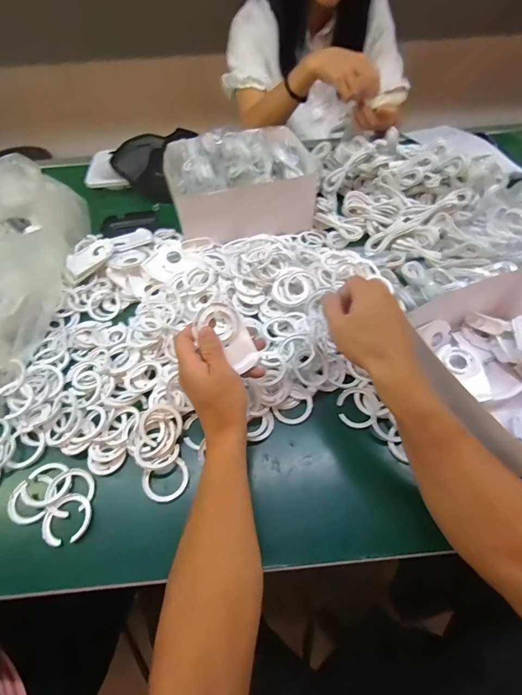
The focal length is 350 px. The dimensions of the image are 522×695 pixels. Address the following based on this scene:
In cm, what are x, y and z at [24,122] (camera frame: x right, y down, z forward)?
(-92.2, -87.7, 138.2)

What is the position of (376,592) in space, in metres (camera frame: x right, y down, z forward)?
(0.217, 0.461, 0.667)

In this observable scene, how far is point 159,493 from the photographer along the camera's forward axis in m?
0.414

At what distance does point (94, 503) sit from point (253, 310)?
0.319 meters

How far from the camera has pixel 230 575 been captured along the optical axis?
0.314 meters

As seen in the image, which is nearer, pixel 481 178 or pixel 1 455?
pixel 1 455

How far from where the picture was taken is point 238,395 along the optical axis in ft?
1.211

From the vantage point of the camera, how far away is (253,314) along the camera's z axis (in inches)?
20.83

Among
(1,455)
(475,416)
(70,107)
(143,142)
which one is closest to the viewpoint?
(475,416)

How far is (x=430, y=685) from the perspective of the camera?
0.582 meters

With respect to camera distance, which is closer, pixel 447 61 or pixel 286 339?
pixel 286 339

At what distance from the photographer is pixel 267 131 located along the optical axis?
0.688 m

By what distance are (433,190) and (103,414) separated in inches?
26.84

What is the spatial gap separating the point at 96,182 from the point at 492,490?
0.842 meters

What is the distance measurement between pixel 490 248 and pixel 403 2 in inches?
80.69

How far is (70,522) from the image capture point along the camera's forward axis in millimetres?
385

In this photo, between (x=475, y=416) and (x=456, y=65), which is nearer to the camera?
(x=475, y=416)

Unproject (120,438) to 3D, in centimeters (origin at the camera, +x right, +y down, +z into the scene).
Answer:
(-17.1, 11.1, 43.2)

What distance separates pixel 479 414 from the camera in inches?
14.14

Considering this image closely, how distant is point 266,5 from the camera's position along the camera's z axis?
81.4cm

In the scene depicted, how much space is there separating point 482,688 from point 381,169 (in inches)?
34.66

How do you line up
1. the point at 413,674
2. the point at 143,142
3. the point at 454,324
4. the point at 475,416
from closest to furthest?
1. the point at 475,416
2. the point at 454,324
3. the point at 413,674
4. the point at 143,142

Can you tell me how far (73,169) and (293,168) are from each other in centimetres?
53.0
